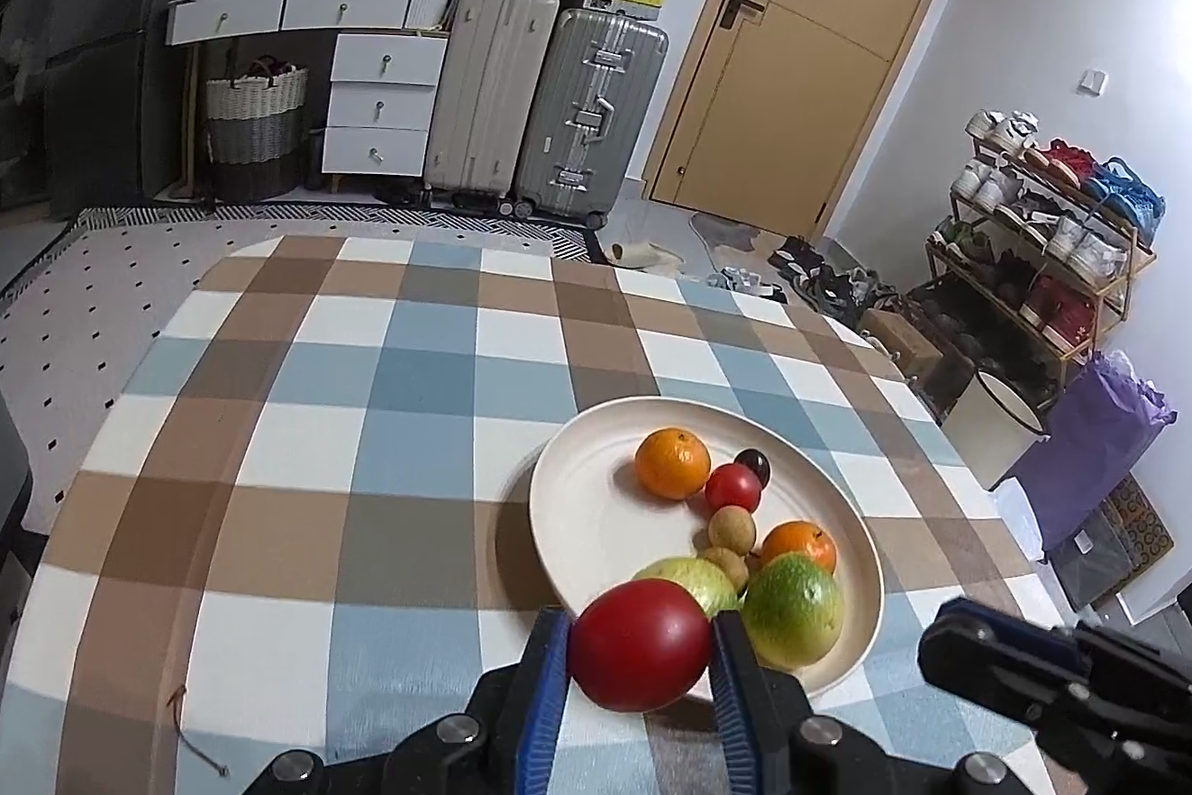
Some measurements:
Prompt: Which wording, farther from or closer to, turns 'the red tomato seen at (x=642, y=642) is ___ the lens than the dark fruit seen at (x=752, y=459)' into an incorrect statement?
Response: farther from

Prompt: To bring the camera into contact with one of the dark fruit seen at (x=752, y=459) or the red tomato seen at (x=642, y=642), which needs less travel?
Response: the red tomato

